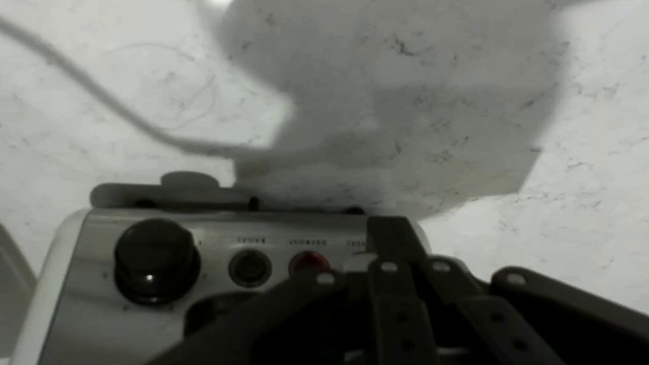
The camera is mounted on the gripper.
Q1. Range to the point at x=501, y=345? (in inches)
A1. 3.5 inches.

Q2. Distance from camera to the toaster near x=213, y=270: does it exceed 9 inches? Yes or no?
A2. No.

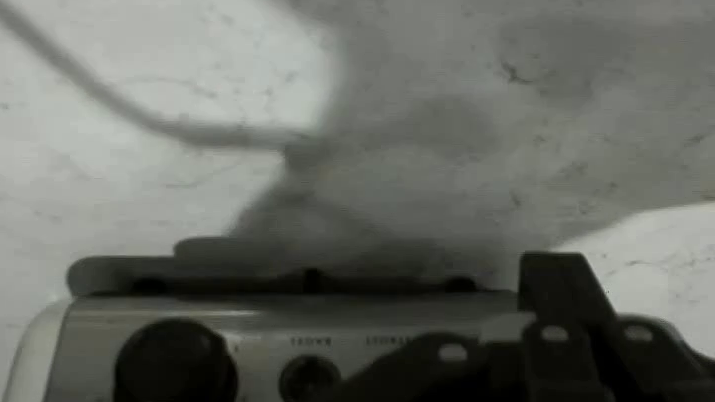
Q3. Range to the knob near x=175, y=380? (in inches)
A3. 6.6 inches.

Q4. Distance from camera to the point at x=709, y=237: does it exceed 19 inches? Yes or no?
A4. No.

